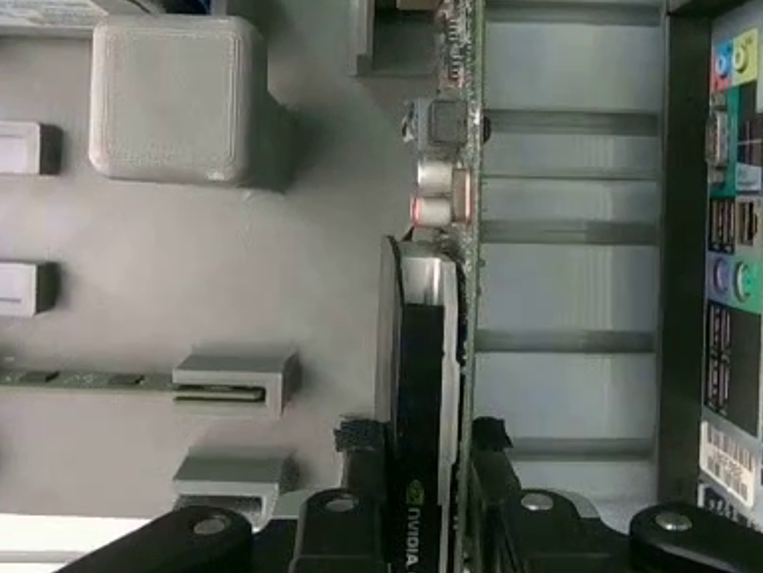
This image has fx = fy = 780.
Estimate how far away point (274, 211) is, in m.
0.274
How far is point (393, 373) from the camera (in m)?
0.143
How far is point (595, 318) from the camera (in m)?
0.283
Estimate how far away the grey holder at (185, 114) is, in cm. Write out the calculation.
Physical span ≈ 2.8 cm
Opposite edges: (188, 184), (195, 19)
Span in pixels = √((195 − 188)² + (184 − 19)²) = 165 px
Distance = focal length × physical span / span in pixels = 780 × 2.8 / 165 = 13.2 cm
